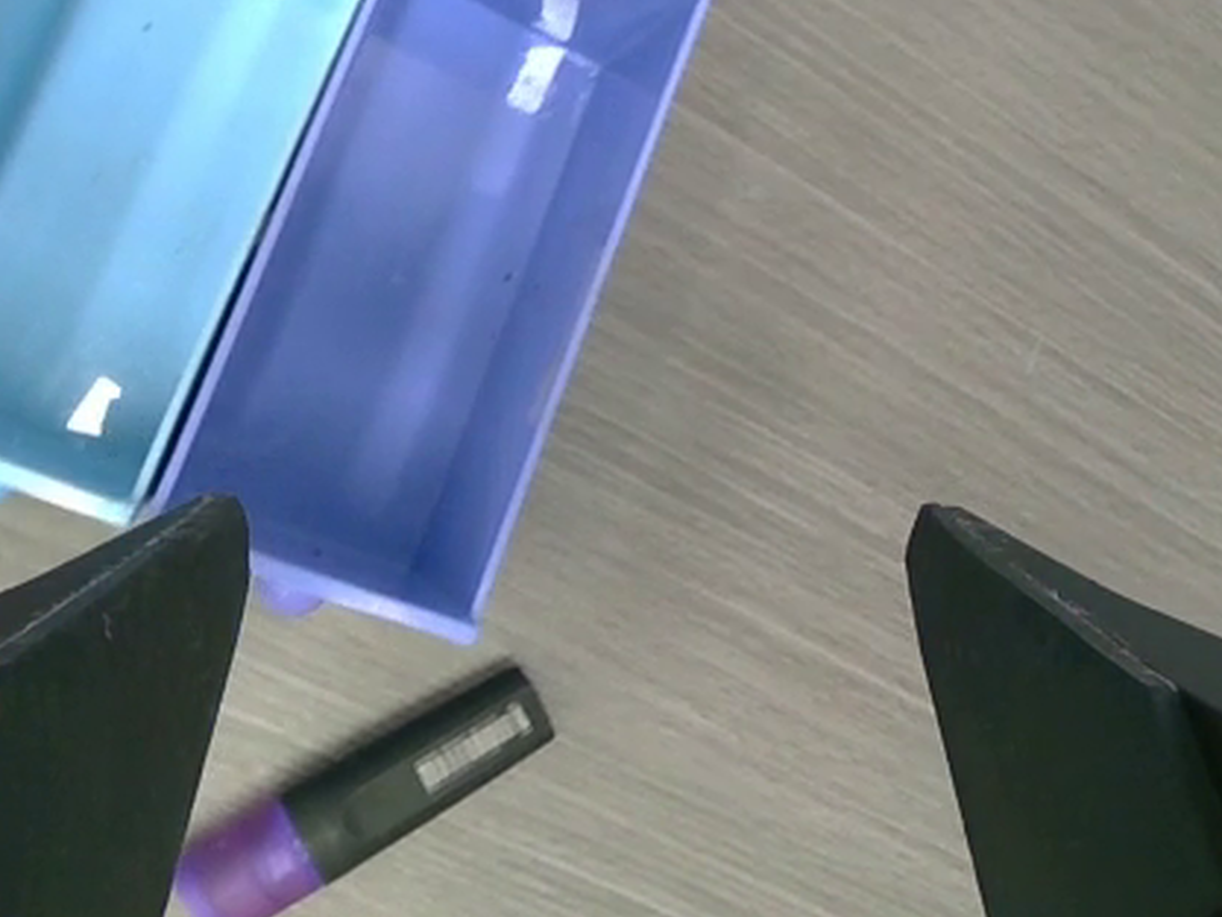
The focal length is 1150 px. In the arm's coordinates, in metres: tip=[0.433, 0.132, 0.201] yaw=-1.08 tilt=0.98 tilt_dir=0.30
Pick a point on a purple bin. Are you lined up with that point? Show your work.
Purple bin: at (376, 399)
Spot straight below the gripper: (405, 498)
Offset right in the image ≈ -0.008 m
Offset up in the image ≈ 0.027 m
Image right, in the arm's axes = (cos(yaw), sin(yaw)) = (cos(-1.08), sin(-1.08)) = (0.471, -0.882)
Image up, in the arm's axes = (-sin(yaw), cos(yaw)) = (0.882, 0.471)
Move = offset right * image right + offset up * image up = -0.008 * (0.471, -0.882) + 0.027 * (0.882, 0.471) = (0.020, 0.020) m
Target = tip + move = (0.433, 0.132) + (0.020, 0.020) = (0.453, 0.152) m
Length of the move = sqrt(0.020^2 + 0.020^2) = 0.028 m
Lined up (within 0.02 m)? 0.028 >= 0.02, so no
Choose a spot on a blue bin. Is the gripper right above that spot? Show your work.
Blue bin: at (13, 306)
Spot straight below the gripper: (405, 498)
Offset right in the image ≈ -0.102 m
Offset up in the image ≈ 0.049 m
Image right, in the arm's axes = (cos(yaw), sin(yaw)) = (cos(-1.08), sin(-1.08)) = (0.471, -0.882)
Image up, in the arm's axes = (-sin(yaw), cos(yaw)) = (0.882, 0.471)
Move = offset right * image right + offset up * image up = -0.102 * (0.471, -0.882) + 0.049 * (0.882, 0.471) = (-0.005, 0.113) m
Target = tip + move = (0.433, 0.132) + (-0.005, 0.113) = (0.428, 0.245) m
Length of the move = sqrt((-0.005)^2 + 0.113^2) = 0.113 m
Lined up (within 0.02 m)? 0.113 >= 0.02, so no
